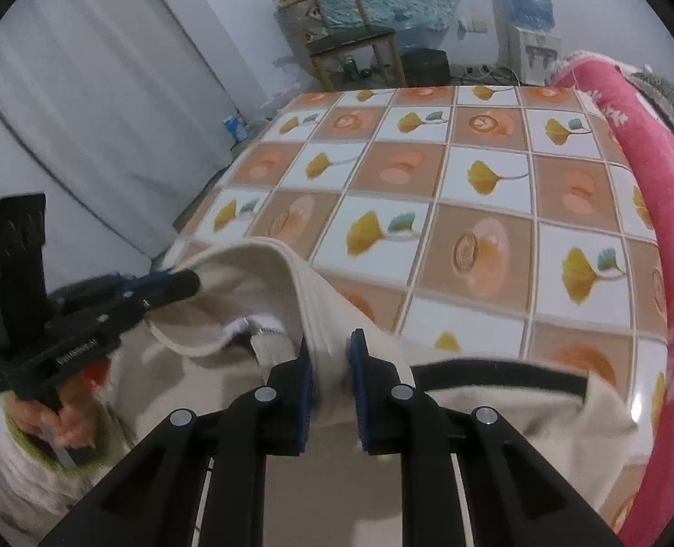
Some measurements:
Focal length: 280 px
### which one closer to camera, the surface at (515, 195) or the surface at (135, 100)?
surface at (515, 195)

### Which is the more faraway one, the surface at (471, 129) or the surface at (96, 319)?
surface at (471, 129)

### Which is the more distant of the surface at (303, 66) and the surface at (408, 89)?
surface at (303, 66)

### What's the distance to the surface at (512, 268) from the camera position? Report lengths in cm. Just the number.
19.4

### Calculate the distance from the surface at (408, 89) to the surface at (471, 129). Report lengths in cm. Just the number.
16.4

